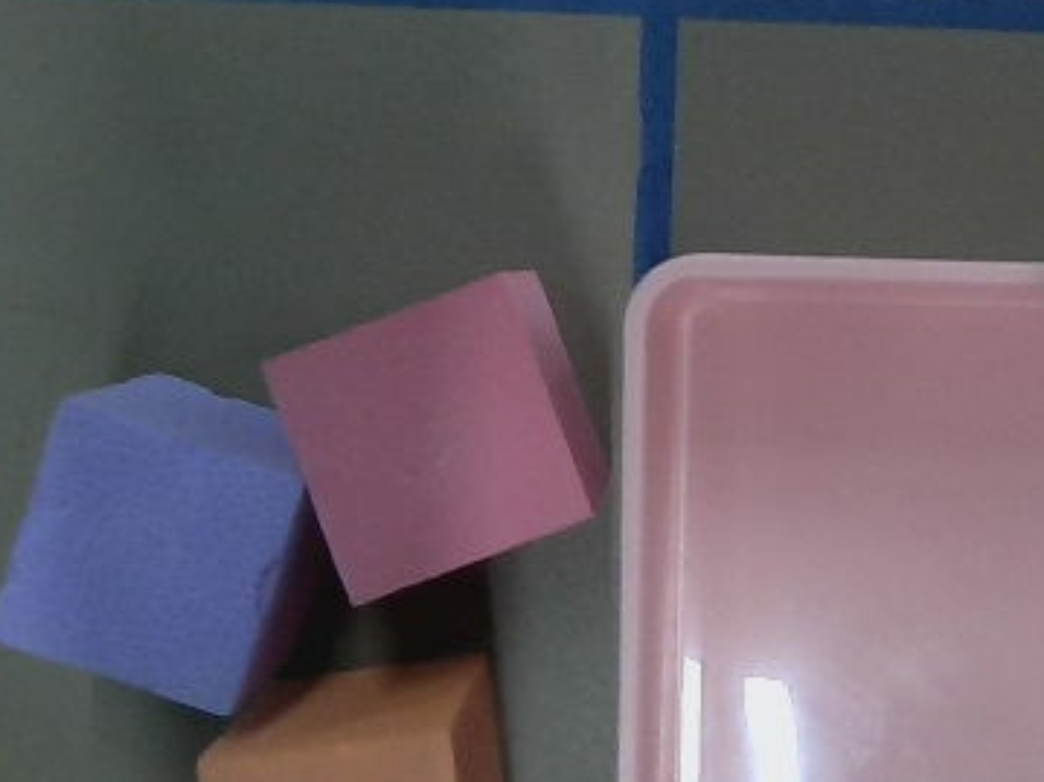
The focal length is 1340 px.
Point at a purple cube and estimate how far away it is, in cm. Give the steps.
Location: (167, 547)
Edges: (124, 681), (217, 396)
Apparent size = sqrt((217 - 124)^2 + (681 - 396)^2) = 300 px
Real size: about 7.3 cm
Distance from the camera = focal length * real size / apparent size = 1340 * 7.3 / 300 = 32.6 cm
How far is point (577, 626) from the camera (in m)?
0.376
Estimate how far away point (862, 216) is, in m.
0.374
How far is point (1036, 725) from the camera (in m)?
0.378
